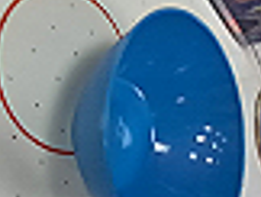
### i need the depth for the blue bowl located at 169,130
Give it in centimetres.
27 centimetres.

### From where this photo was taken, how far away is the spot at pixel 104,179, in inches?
About 6 inches.

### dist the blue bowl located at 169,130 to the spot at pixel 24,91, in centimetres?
Around 14 centimetres, point to point.

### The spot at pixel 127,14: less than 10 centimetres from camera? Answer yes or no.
no

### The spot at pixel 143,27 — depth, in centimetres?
It's about 19 centimetres away.

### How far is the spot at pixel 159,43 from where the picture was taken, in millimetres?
Maybe 224 millimetres.

